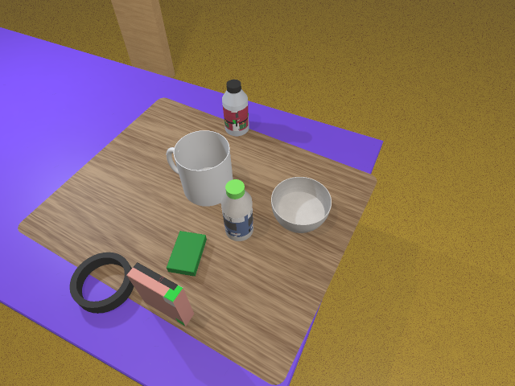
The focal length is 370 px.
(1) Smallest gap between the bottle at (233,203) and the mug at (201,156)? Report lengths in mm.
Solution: 45 mm
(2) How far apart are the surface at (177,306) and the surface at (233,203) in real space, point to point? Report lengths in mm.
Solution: 176 mm
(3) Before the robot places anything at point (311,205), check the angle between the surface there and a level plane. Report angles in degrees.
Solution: 0°
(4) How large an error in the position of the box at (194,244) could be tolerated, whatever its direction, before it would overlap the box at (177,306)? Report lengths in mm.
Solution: 38 mm
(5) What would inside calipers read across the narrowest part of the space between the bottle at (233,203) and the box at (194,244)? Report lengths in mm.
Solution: 36 mm
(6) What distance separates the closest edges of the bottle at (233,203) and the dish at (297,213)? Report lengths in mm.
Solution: 38 mm
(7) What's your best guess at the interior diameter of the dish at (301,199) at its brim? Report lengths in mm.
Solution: 106 mm
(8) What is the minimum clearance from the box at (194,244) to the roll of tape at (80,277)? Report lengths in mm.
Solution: 56 mm
